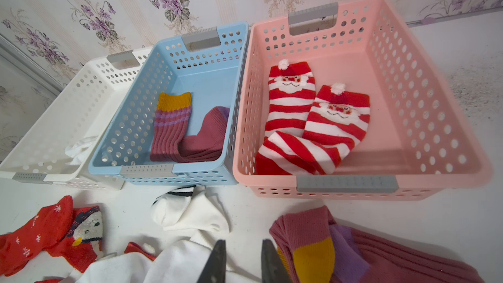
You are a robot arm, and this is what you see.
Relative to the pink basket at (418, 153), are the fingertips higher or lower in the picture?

In the picture, the fingertips appear lower than the pink basket at (418, 153).

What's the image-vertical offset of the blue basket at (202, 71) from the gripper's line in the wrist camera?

Seen from the wrist camera, the blue basket at (202, 71) sits off the gripper axis vertically, at 3.3cm up.

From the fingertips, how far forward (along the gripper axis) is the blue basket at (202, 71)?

Along the gripper's pointing direction, the blue basket at (202, 71) lies ahead of the fingertips by 41.1cm.

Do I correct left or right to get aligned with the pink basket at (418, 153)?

The pink basket at (418, 153) lies to the gripper's right.

